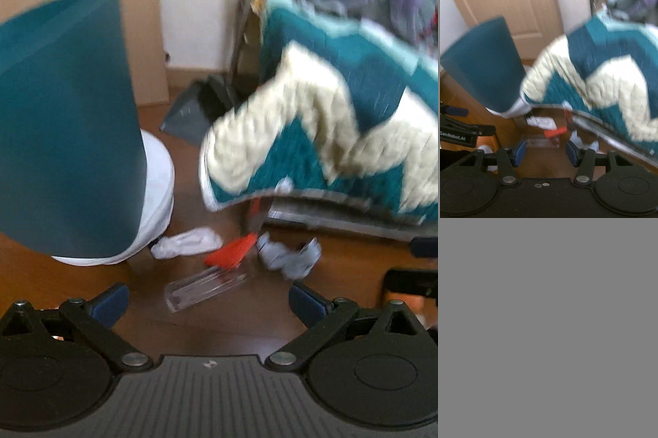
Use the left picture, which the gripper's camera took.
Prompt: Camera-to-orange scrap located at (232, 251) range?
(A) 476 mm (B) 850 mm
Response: A

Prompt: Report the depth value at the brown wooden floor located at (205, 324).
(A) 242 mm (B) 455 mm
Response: B

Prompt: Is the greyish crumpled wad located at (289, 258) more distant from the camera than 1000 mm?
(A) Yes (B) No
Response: B

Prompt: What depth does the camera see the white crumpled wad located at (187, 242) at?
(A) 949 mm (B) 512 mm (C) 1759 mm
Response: B

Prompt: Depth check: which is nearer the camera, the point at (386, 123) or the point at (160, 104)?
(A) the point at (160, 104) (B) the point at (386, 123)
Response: B

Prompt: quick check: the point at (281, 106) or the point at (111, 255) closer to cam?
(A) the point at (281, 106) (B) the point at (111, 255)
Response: A

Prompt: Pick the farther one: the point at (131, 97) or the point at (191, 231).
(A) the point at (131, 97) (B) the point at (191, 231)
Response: B

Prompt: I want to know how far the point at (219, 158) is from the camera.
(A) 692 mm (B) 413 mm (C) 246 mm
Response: C

